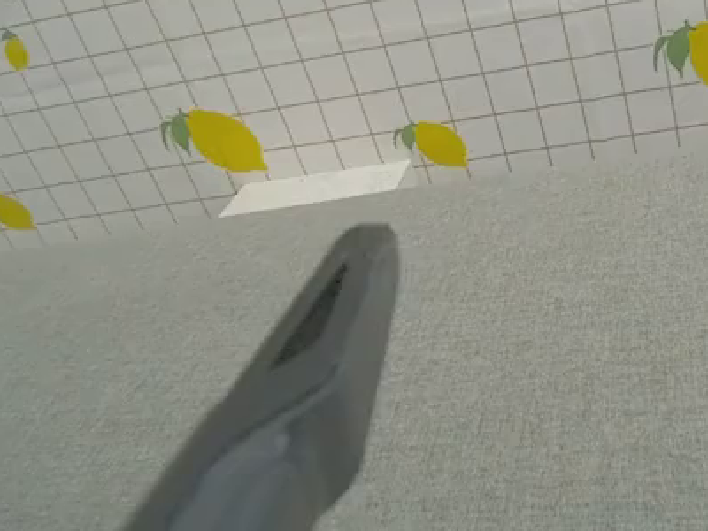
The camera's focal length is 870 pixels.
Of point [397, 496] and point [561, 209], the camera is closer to point [397, 496].
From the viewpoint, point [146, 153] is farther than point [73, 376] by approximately 71.8 cm.
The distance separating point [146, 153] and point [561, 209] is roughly 82.0 cm.
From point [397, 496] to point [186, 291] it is 19.7 cm.
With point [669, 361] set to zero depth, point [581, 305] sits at 4.3 cm.
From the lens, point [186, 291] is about 43.1 cm away.
